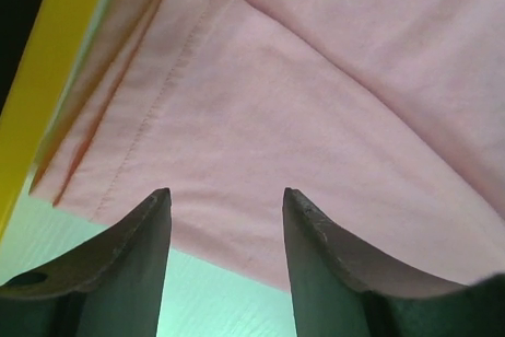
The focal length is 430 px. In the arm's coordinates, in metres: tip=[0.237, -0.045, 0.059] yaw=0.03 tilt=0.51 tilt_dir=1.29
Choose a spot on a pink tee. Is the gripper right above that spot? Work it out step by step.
Pink tee: at (338, 81)
Spot straight below the gripper: (204, 144)
Offset right in the image ≈ 0.062 m
Offset up in the image ≈ 0.026 m
Image right, in the arm's axes = (cos(yaw), sin(yaw)) = (cos(0.03), sin(0.03)) = (1.000, 0.030)
Image up, in the arm's axes = (-sin(yaw), cos(yaw)) = (-0.030, 1.000)
Move = offset right × image right + offset up × image up = 0.062 × (1.000, 0.030) + 0.026 × (-0.030, 1.000) = (0.061, 0.028) m
New position = tip + move = (0.237, -0.045) + (0.061, 0.028) = (0.298, -0.017) m
Distance to move = √(0.061² + 0.028²) = 0.067 m
Lined up (within 0.02 m)? 0.067 ≥ 0.02, so no
